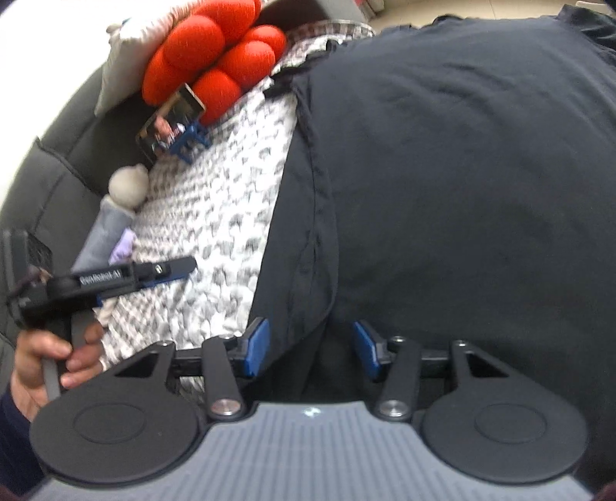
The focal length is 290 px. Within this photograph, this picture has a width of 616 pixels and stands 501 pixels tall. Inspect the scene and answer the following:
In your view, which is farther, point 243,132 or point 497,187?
point 243,132

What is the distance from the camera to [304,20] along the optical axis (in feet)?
1.707

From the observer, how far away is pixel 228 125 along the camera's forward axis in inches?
18.13

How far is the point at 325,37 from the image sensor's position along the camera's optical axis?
498 millimetres

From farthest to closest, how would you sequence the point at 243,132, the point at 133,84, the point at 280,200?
the point at 133,84
the point at 243,132
the point at 280,200

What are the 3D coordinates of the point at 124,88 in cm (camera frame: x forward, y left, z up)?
(50.4, 44.8, 40.8)

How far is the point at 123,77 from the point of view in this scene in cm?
45.4

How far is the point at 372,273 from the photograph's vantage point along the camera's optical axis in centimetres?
18.0

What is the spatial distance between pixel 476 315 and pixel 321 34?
26.54 inches

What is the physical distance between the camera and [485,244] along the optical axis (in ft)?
0.472

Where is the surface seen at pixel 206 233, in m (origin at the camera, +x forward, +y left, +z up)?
(0.320, 0.120, 0.026)

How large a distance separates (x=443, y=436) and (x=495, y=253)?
12.7cm

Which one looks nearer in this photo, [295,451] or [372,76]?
[295,451]

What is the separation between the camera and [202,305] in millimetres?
265

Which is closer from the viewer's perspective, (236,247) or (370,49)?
(236,247)

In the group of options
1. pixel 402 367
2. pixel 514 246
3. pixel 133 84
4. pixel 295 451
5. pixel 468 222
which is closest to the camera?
pixel 295 451

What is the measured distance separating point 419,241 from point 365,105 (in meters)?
0.171

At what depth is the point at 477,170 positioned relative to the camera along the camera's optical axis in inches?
6.45

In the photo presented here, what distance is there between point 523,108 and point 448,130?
7.1cm

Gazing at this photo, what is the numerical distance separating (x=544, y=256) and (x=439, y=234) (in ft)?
0.223

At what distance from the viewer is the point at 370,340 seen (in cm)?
10.7

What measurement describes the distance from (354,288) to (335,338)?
34 mm

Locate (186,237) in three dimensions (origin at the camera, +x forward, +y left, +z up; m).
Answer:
(0.352, 0.160, 0.024)
